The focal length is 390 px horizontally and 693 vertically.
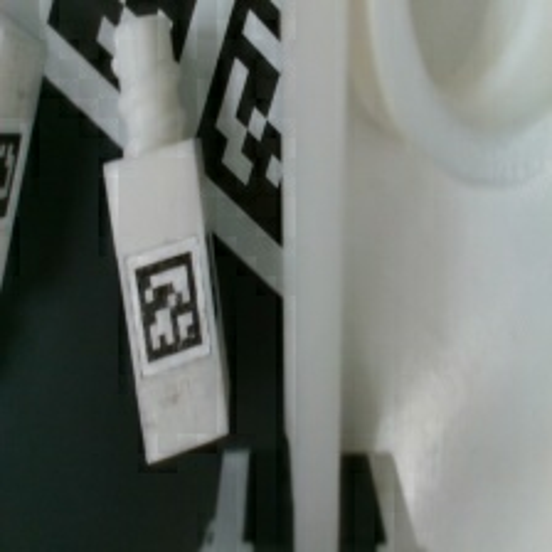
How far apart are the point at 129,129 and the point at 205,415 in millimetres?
64

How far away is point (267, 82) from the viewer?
0.16 metres

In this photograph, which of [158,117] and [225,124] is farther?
[225,124]

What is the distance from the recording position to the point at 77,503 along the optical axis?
17.4 centimetres

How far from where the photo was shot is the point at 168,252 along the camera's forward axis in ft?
0.45

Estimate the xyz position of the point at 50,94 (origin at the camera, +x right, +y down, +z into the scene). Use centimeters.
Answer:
(-9.2, -4.0, 15.6)

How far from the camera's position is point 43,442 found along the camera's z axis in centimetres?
17.0

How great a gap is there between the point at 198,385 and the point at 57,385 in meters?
0.07

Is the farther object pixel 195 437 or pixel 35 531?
pixel 35 531

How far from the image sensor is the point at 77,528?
17.5cm

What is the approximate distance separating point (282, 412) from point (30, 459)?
4.35 inches

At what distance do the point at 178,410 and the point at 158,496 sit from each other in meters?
0.05

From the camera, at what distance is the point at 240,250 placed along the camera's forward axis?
0.17 m

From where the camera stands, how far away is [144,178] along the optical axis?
13.4cm

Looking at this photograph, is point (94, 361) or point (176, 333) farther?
point (94, 361)

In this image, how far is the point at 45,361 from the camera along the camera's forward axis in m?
0.17

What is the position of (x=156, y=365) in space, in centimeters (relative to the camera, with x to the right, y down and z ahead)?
(-4.5, 1.9, 14.2)

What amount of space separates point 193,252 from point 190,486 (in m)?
0.07

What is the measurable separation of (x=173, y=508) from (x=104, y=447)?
0.112ft

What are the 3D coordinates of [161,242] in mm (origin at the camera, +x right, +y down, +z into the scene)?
(-42, -6, 137)

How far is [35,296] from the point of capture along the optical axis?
6.43 inches
